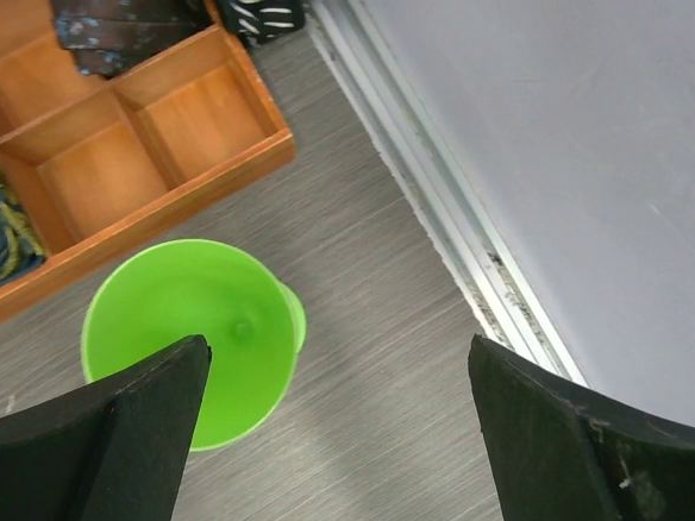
State the distance between the gripper fingertips and the wooden tray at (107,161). (Unit: m) Roughly is fine.
0.28 m
